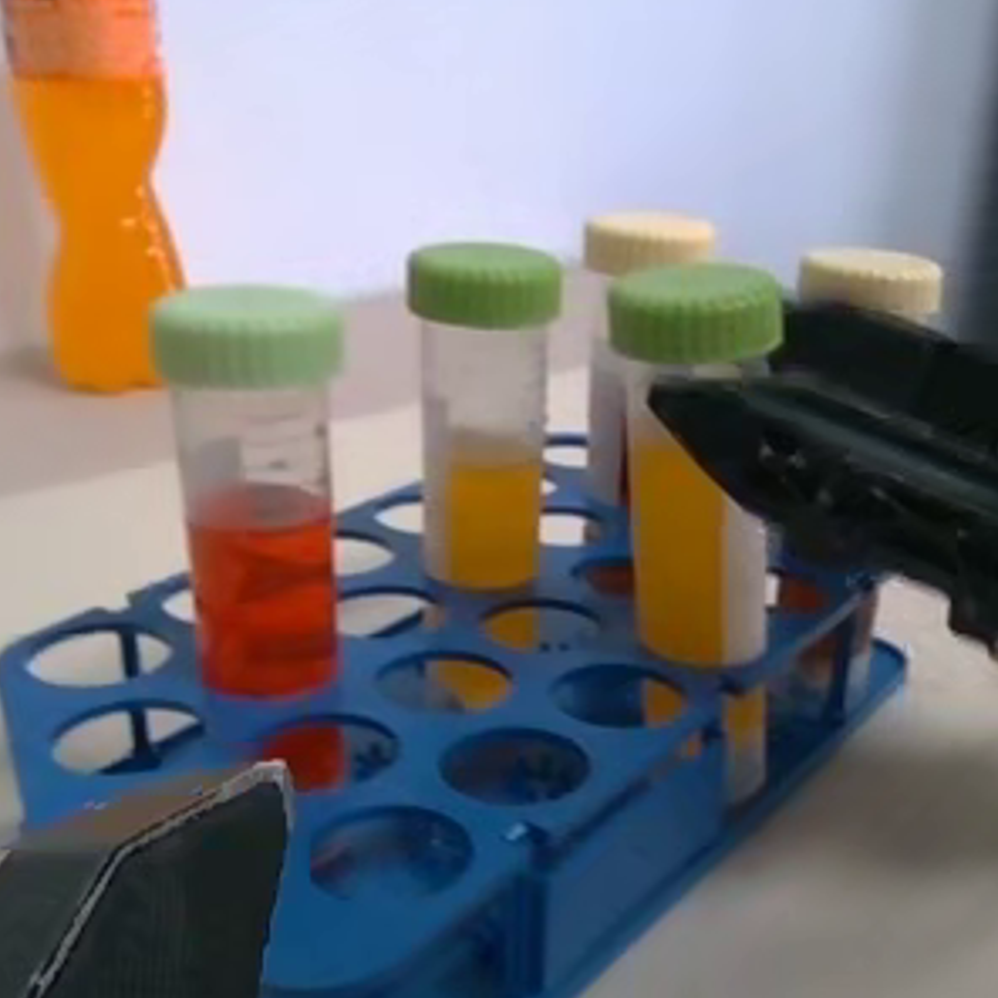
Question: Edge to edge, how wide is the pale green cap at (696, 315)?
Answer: ~32 mm.

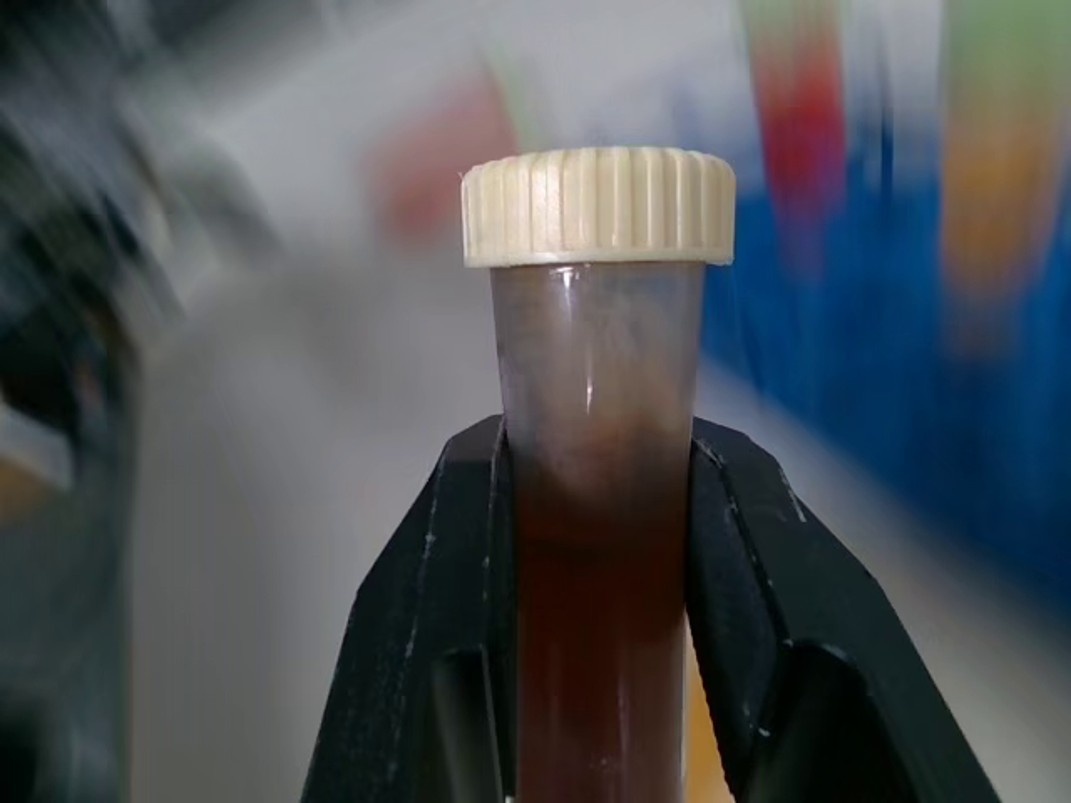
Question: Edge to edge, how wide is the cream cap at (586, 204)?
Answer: ~12 mm.

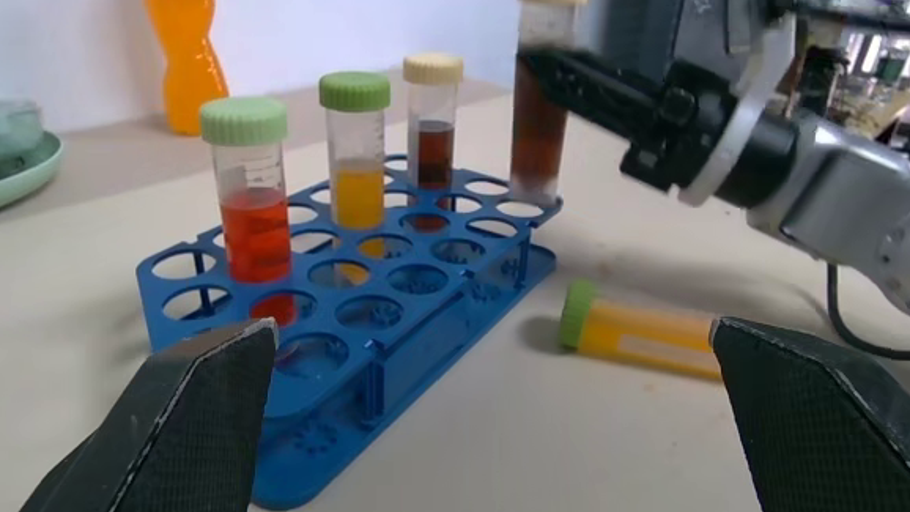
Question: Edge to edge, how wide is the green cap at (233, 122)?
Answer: ~33 mm.

